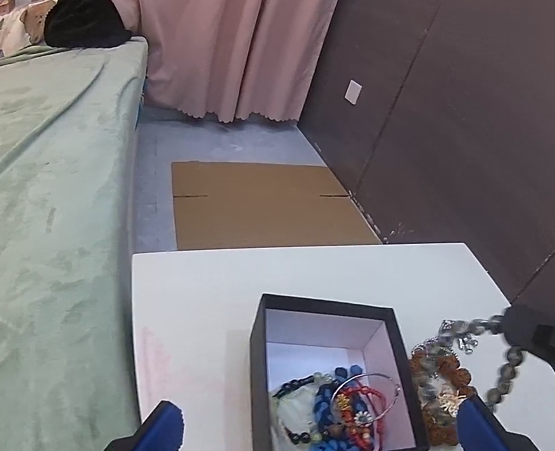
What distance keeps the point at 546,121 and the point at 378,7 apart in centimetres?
90.3

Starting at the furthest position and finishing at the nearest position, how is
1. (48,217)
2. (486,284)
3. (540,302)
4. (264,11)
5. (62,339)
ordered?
(264,11) → (540,302) → (486,284) → (48,217) → (62,339)

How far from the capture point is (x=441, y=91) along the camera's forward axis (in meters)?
0.93

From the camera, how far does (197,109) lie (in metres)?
1.61

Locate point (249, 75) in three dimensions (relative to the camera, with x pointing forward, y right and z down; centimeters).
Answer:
(153.5, -14.6, -71.4)

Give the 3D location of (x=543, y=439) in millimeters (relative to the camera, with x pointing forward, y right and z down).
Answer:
(225, 273, 207)

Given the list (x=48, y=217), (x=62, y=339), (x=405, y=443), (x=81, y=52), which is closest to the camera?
(x=405, y=443)

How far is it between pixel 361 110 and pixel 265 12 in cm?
63.0

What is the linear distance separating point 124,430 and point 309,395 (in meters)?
0.14

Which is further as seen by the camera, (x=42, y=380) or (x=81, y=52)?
(x=81, y=52)

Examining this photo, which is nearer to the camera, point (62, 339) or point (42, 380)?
point (42, 380)

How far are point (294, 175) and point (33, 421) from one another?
4.397 ft

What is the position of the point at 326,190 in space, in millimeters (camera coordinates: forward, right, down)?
(1410, 196, -146)

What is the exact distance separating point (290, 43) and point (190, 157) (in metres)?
0.70

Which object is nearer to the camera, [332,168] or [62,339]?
[62,339]

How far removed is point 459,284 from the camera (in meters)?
0.39

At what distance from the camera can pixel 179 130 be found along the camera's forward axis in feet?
5.24

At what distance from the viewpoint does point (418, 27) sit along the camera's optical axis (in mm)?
998

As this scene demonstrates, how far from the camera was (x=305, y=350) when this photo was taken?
27.4cm

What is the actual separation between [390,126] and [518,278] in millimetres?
701

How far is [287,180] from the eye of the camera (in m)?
1.41

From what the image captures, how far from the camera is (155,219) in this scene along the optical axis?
106.8 cm

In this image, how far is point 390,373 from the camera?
0.23 metres
